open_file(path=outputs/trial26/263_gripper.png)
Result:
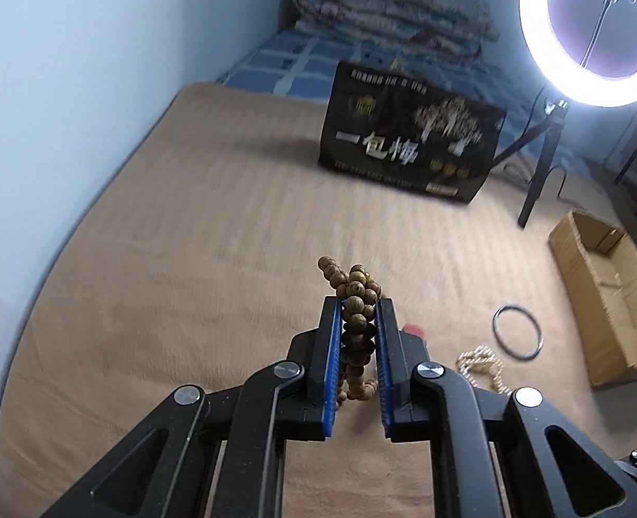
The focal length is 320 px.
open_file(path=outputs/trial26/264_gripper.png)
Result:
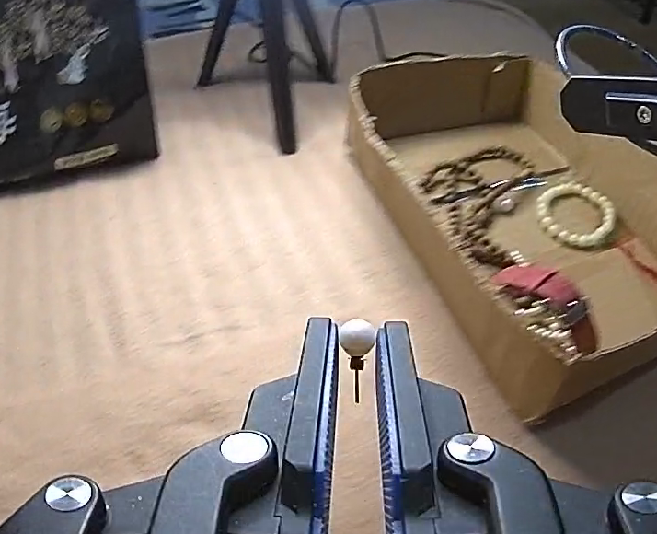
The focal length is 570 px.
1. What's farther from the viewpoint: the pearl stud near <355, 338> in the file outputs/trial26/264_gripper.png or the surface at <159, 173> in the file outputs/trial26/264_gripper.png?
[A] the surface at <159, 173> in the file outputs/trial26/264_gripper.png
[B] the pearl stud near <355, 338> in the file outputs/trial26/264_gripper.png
[A]
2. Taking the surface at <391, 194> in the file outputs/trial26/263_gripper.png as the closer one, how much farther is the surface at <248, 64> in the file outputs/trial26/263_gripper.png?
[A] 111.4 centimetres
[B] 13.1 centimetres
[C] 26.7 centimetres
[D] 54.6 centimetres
[C]
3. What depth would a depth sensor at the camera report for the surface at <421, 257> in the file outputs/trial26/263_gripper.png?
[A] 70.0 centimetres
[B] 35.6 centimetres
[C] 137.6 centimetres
[B]
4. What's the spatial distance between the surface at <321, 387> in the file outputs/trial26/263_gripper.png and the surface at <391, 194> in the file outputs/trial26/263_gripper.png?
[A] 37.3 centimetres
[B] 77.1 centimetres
[A]
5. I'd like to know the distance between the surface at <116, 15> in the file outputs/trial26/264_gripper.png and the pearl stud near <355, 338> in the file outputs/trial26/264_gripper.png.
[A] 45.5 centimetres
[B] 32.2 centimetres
[B]
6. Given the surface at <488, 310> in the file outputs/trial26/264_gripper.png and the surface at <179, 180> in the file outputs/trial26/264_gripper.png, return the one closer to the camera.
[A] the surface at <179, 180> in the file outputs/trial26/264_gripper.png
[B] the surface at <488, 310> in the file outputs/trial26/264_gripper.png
[B]
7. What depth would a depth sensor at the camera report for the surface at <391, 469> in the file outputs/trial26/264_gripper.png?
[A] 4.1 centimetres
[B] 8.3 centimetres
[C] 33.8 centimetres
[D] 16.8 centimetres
[B]
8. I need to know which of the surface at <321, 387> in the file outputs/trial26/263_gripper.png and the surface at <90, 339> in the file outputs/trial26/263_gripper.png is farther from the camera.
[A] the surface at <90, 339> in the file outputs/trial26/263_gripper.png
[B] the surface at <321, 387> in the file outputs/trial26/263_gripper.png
[A]
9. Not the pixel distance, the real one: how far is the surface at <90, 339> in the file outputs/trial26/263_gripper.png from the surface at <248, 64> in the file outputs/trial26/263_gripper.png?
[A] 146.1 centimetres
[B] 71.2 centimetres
[B]
